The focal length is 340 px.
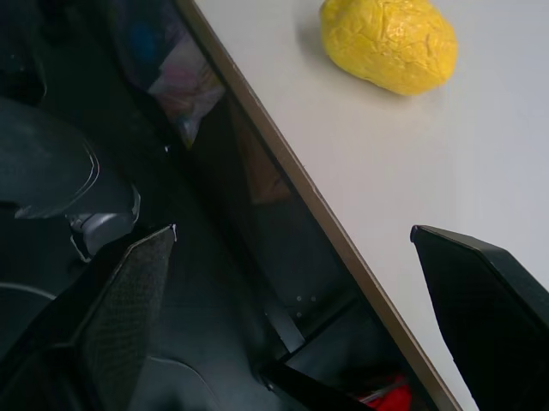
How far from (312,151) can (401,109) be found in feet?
0.235

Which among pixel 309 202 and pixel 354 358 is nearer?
pixel 309 202

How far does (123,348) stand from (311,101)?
0.561 ft

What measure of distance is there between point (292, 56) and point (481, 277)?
178 mm

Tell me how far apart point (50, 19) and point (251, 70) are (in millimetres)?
928

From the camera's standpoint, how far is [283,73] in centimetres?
20.4

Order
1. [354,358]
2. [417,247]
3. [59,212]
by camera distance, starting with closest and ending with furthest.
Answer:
1. [417,247]
2. [59,212]
3. [354,358]

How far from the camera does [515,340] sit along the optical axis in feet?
0.206

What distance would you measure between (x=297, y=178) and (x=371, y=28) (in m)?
0.086

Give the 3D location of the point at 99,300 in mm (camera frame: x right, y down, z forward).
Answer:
(-31, 17, 61)

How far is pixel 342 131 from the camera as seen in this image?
0.655 ft

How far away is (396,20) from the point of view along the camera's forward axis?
0.168 metres

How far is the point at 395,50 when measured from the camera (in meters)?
0.176

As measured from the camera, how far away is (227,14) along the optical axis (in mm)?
210

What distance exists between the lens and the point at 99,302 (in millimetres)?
61

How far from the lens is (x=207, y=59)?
20.4cm

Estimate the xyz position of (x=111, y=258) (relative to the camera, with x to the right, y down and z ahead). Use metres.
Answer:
(-0.034, 0.011, 0.072)

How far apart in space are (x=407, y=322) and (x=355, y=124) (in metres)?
0.114

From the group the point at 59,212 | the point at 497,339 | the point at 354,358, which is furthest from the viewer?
the point at 354,358

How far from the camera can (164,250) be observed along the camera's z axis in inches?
3.70

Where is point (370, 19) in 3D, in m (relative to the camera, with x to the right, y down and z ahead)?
(0.050, -0.093, 0.167)

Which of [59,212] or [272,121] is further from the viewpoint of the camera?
[59,212]
